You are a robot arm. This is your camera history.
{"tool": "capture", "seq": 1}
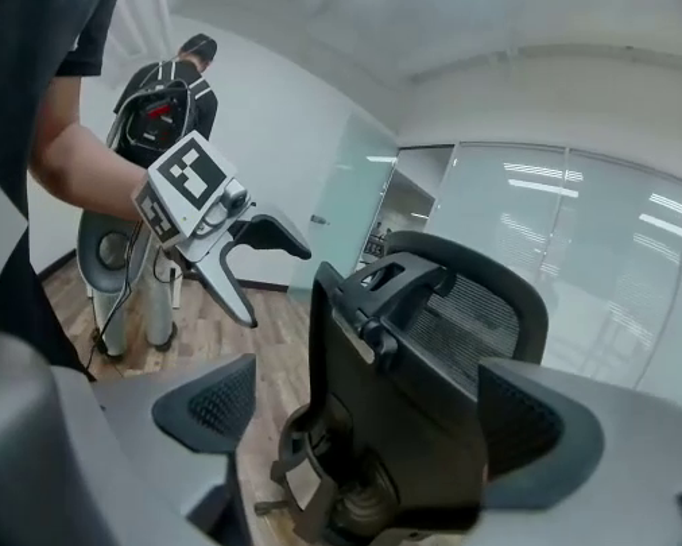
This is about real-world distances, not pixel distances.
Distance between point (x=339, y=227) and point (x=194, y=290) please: Close to 5.7 feet.
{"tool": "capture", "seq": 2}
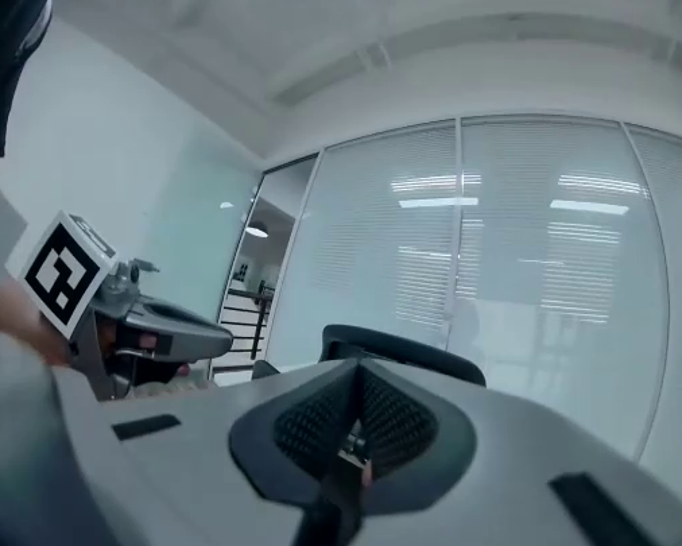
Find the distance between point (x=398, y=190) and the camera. 3.6 feet.
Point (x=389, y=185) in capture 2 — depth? That's 3.8 feet.
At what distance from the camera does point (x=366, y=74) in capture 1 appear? About 6.2 feet from the camera.
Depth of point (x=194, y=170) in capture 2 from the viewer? Roughly 5.2 feet from the viewpoint.
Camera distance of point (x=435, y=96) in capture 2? The depth is 3.5 feet.
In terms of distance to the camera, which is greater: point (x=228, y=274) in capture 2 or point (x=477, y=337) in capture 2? Point (x=228, y=274) in capture 2 is farther.
